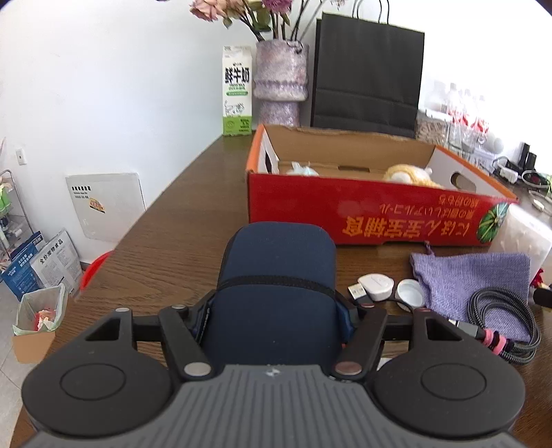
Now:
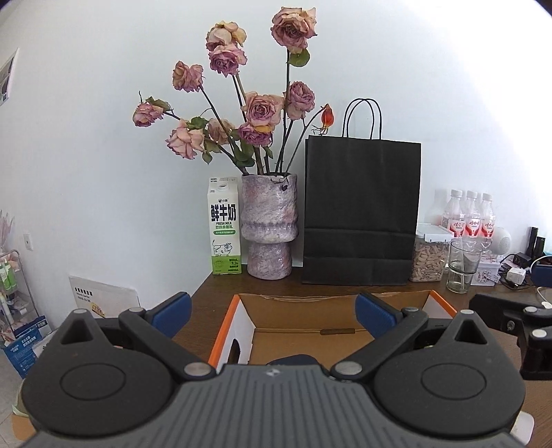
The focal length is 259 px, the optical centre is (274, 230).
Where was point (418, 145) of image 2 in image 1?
[422, 34]
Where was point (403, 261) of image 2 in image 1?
[405, 130]
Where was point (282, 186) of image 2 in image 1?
[296, 50]
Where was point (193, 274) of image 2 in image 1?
[199, 146]
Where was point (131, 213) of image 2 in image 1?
[136, 93]
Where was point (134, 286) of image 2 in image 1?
[135, 169]
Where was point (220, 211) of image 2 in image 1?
[234, 73]
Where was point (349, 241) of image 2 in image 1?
[357, 104]
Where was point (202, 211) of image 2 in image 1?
[214, 79]
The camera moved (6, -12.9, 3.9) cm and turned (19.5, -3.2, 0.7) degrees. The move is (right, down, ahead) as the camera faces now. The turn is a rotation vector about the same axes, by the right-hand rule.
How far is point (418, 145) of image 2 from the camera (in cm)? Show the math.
Match in image 1: (422, 34)
Lens distortion: too large to triangulate
Estimated depth ≈ 46.8 cm
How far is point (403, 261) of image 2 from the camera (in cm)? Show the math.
Match in image 1: (405, 130)
Lens distortion: too large to triangulate
Estimated depth ≈ 53.9 cm
